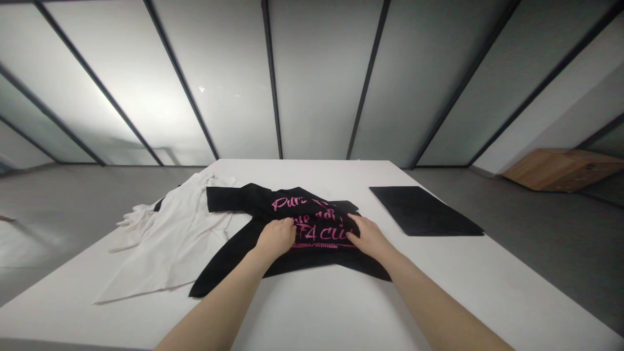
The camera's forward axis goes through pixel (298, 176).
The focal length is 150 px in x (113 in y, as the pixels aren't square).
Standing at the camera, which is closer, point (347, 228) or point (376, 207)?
point (347, 228)

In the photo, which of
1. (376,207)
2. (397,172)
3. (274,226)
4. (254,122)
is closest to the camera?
(274,226)

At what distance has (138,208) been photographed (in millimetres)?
594

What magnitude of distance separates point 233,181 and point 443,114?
2613 millimetres

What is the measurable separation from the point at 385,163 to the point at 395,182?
0.28 metres

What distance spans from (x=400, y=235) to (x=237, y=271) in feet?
1.57

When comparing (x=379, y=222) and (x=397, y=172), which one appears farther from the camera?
(x=397, y=172)

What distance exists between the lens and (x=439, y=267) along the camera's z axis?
1.304 feet

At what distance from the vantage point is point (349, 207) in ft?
1.92

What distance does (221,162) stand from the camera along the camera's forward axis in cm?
102.6

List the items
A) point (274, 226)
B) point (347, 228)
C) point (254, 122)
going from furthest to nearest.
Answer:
1. point (254, 122)
2. point (347, 228)
3. point (274, 226)

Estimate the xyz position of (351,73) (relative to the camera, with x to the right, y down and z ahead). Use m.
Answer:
(0.535, -1.394, 1.545)

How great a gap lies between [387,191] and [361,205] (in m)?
0.20

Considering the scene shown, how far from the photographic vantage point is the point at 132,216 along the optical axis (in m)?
0.57

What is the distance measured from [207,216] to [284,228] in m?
0.31

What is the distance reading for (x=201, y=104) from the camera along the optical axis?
6.100ft

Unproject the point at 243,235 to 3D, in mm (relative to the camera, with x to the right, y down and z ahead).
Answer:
(-170, 243, 470)

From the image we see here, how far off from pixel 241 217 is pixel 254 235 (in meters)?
0.12

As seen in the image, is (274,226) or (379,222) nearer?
(274,226)

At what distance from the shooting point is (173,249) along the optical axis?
0.44 metres

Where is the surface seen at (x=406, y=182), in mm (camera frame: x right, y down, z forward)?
(553, 41, 777)

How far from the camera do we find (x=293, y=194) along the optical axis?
0.67m

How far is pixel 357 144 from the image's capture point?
2.22 meters
